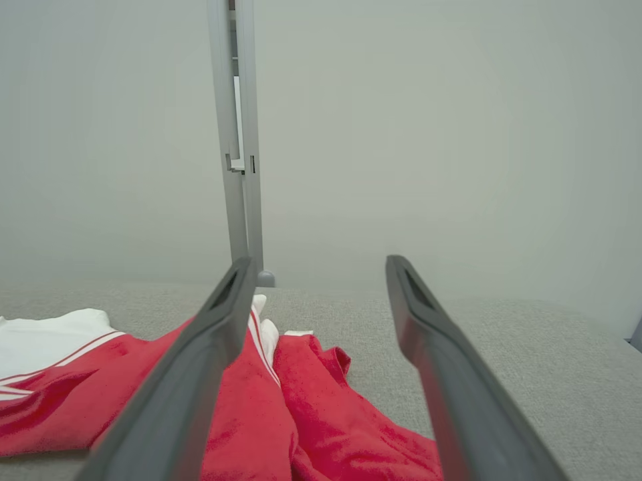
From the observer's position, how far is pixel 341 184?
680 mm

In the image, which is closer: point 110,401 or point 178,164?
point 110,401

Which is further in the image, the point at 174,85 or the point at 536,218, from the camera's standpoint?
the point at 536,218

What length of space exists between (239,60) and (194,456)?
67.3cm

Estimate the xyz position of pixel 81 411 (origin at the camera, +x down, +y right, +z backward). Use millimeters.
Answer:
(112, -156, -205)

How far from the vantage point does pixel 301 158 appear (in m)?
0.664

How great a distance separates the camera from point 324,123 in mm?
637

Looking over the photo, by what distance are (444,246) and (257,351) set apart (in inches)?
22.30

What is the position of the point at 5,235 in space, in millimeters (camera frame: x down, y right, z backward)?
(-12, -773, -757)

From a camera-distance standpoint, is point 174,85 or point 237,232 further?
point 237,232

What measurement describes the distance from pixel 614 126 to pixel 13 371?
961 millimetres

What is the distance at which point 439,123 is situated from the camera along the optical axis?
0.629 m

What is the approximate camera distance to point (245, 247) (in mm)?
754

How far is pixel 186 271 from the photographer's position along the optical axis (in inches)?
30.87

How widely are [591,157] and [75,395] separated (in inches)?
33.79

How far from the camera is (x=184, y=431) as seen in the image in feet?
0.199

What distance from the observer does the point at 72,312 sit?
0.349 meters

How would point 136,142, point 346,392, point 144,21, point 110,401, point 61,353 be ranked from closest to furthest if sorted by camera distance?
point 110,401 → point 346,392 → point 61,353 → point 144,21 → point 136,142

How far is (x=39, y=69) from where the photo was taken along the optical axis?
0.616 meters

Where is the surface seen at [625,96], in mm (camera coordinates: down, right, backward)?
(-265, 561, -600)

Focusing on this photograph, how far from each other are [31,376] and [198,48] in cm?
58.5

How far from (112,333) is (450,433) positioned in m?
0.350

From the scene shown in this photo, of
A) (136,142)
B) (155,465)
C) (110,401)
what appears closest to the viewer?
(155,465)
